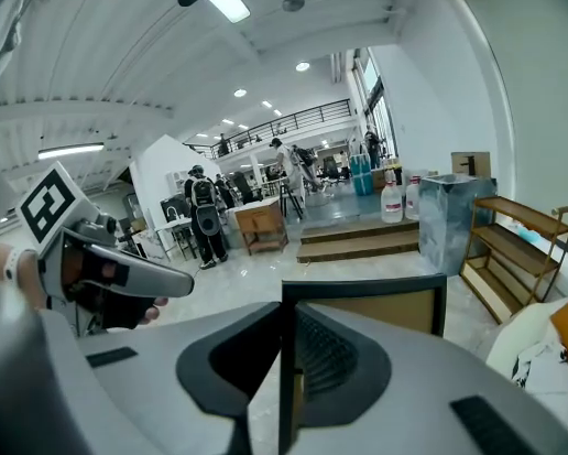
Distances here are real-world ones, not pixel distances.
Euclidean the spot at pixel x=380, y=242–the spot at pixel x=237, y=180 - 324 centimeters
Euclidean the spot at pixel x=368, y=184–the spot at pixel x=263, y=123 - 512 centimeters
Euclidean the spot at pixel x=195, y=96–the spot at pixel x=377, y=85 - 422 centimeters
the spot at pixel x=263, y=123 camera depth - 613 centimeters
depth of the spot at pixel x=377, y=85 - 306 centimeters
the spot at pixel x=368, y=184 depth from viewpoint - 331 centimeters
